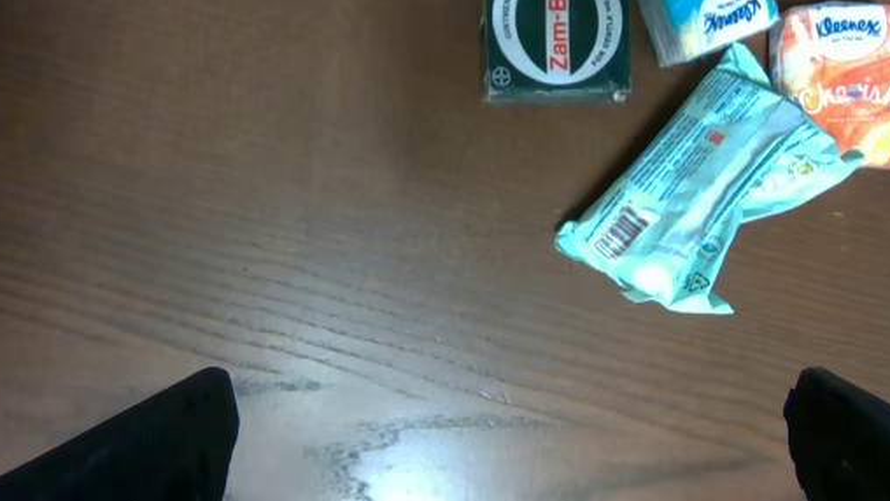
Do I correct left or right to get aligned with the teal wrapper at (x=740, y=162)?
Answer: Right.
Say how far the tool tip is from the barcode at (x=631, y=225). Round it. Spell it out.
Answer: Sixteen centimetres.
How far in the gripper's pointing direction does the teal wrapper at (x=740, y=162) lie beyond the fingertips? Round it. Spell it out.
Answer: Fifteen centimetres.
